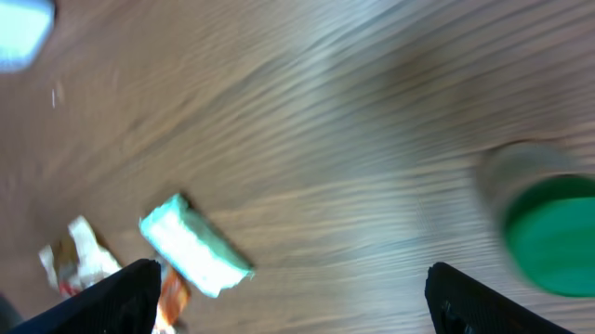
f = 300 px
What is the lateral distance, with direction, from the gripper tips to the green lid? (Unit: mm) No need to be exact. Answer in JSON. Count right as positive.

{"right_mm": 131}

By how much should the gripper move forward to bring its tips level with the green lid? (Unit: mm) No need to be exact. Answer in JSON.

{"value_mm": 57}

